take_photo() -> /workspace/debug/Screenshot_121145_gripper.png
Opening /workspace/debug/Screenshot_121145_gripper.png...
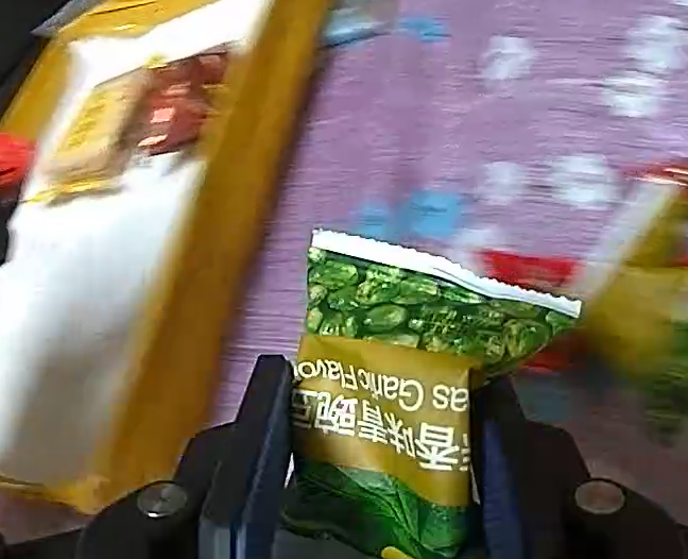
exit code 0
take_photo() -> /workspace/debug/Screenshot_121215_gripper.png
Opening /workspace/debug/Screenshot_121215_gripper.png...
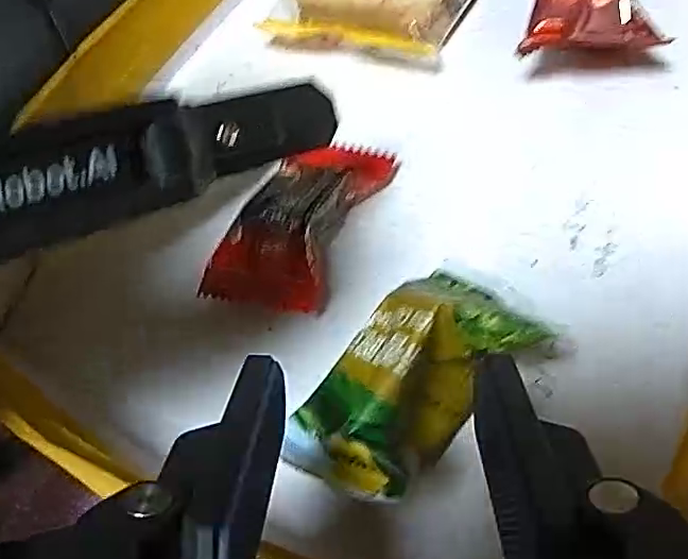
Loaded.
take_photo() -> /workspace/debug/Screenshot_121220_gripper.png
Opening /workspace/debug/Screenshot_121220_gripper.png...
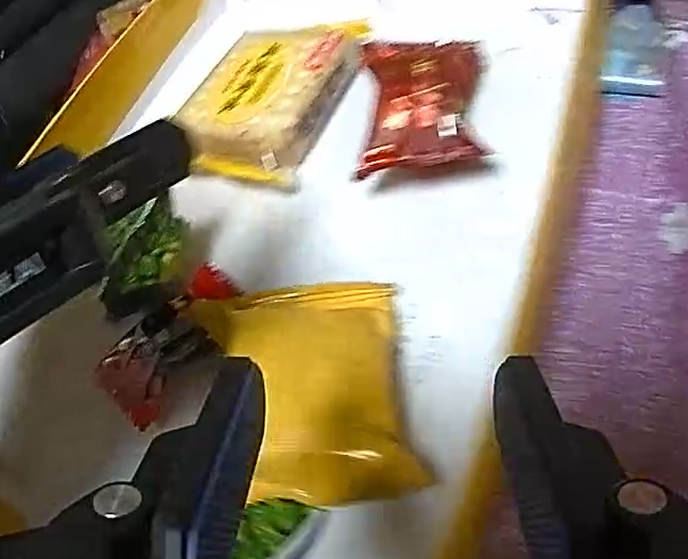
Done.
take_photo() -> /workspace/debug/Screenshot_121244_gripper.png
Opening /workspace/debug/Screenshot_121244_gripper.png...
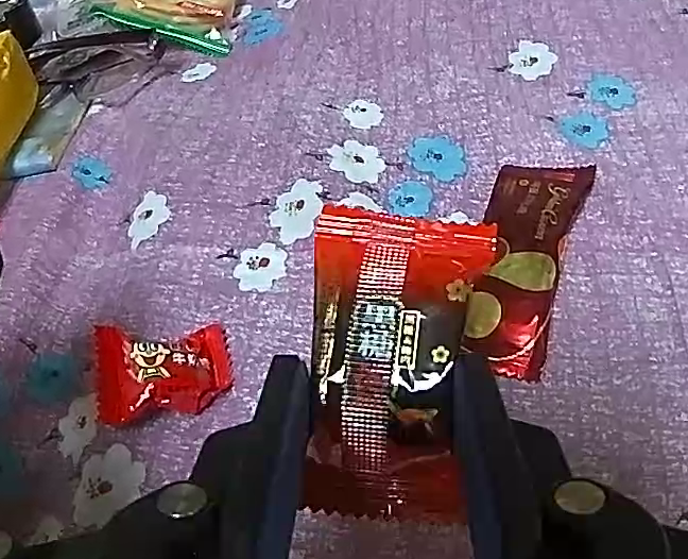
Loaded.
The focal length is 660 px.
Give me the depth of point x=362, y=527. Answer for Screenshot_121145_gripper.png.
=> 10.7 cm
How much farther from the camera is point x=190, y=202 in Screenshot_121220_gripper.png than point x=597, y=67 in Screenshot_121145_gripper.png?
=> 5.9 cm
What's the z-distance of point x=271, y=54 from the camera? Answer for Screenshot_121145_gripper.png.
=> 27.9 cm
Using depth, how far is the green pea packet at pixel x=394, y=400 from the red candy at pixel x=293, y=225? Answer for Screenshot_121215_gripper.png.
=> 6.8 cm
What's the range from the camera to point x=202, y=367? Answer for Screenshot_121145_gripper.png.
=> 22.9 cm
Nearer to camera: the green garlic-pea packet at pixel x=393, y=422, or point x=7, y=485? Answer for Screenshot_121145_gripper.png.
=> the green garlic-pea packet at pixel x=393, y=422
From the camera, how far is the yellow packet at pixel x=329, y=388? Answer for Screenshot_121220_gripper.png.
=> 18.5 cm
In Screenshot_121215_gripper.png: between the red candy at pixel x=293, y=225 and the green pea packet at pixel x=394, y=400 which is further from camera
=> the red candy
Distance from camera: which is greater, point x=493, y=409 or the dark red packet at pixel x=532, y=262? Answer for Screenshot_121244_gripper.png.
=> the dark red packet at pixel x=532, y=262
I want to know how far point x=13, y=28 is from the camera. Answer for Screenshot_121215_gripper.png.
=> 87.1 cm
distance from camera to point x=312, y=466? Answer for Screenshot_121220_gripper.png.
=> 17.0 cm
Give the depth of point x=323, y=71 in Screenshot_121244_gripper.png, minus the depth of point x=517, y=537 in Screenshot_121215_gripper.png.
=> 21.4 cm
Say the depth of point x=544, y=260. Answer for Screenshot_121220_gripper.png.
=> 17.8 cm
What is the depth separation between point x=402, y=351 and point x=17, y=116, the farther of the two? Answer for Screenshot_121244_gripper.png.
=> 18.9 cm
